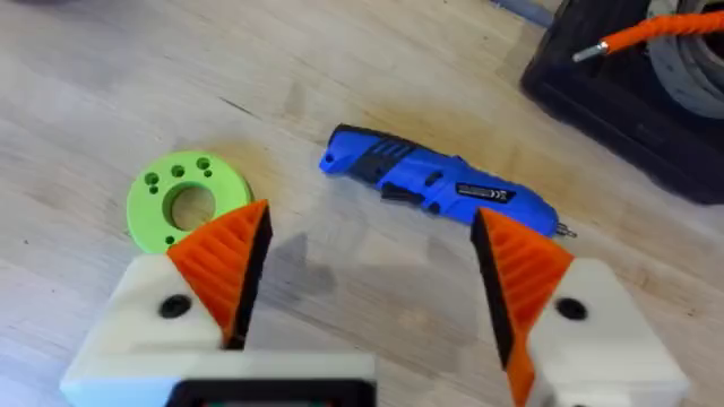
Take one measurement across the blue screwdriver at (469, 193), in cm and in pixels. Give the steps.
Physical size ≈ 20.1 cm
Edge pixels: (327, 146), (559, 223)
Size in the image = √((559 - 327)² + (223 - 146)²) = 244 px
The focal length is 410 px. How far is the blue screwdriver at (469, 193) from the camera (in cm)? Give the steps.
Distance = focal length · physical size / size in the image = 410 · 20.1 / 244 = 33.8 cm
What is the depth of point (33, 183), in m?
0.317
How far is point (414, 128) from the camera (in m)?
0.383
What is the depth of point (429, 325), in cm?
34.9
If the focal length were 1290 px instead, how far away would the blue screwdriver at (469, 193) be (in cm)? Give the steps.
Distance = focal length · physical size / size in the image = 1290 · 20.1 / 244 = 106.3 cm
